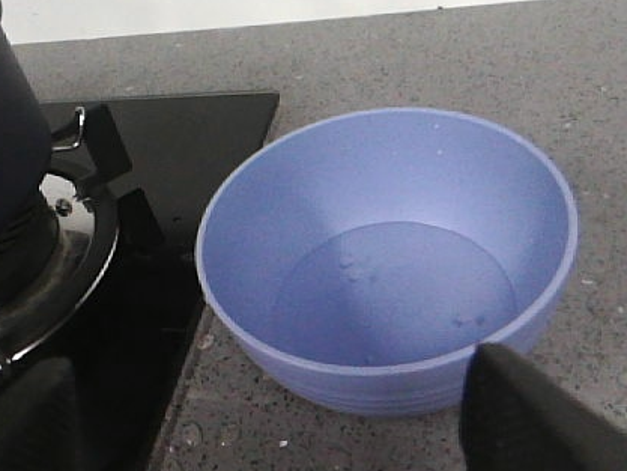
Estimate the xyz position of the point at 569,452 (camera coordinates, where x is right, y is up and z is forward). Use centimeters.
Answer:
(2.8, -2.4, 8.4)

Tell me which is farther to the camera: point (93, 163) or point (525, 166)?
point (93, 163)

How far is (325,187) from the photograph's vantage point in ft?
1.166

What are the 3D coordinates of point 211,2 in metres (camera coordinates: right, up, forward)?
(-0.083, 0.189, 0.586)

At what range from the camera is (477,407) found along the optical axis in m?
0.109

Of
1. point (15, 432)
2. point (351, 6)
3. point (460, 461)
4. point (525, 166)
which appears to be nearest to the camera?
point (15, 432)

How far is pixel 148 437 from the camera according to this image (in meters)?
0.321

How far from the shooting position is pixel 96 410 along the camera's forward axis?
335mm

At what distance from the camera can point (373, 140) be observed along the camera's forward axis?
34.9cm

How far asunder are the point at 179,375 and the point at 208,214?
0.085 meters

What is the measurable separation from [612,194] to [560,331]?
0.306ft

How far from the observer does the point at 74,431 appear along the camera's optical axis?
0.108 m

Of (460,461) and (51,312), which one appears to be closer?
(460,461)

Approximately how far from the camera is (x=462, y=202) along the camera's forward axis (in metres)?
0.350

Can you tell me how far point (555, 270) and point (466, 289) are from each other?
71 millimetres

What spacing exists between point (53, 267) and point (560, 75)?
32.2 centimetres

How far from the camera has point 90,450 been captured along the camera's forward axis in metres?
0.320

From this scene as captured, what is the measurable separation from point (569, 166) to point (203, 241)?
213mm

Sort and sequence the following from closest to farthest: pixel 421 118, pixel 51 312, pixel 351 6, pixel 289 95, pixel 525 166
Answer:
pixel 525 166, pixel 421 118, pixel 51 312, pixel 289 95, pixel 351 6

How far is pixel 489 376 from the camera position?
104mm

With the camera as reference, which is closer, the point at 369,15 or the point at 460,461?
the point at 460,461

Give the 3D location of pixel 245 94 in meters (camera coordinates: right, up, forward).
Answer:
(-0.047, 0.098, 0.503)

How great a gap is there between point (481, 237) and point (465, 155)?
0.039m
